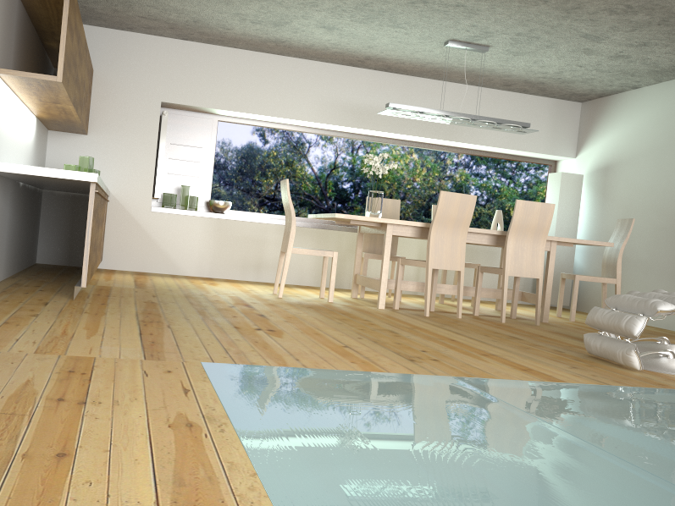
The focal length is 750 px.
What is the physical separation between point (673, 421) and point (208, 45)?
629 centimetres

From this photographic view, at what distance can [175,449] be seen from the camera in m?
1.82

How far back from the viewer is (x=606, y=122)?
28.0 ft

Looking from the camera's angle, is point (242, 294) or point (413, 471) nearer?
point (413, 471)

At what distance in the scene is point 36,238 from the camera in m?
7.32

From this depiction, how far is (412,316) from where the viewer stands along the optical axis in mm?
5911

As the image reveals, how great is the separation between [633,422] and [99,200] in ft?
13.4

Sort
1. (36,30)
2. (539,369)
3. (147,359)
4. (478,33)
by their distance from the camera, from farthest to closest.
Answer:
(478,33)
(36,30)
(539,369)
(147,359)

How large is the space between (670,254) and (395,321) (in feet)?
11.3

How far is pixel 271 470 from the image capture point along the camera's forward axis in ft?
5.73

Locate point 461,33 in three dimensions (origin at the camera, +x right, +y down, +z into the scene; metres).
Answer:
(1.08, -1.92, 6.63)

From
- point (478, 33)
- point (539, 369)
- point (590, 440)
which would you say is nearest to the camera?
point (590, 440)

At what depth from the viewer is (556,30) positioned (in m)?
6.29

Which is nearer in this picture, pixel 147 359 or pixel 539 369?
pixel 147 359

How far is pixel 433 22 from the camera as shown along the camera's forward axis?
6380mm

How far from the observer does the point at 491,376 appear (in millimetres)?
3451

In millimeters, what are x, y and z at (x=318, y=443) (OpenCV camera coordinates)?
(-53, 513, 2013)

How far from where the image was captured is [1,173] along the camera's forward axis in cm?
462

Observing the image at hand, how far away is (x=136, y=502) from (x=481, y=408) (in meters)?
1.55

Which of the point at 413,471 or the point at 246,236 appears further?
the point at 246,236

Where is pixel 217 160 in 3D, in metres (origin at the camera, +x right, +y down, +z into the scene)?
(-1.34, -1.04, 8.34)

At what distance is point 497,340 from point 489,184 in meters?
4.64

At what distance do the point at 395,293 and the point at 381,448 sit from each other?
4.42 meters
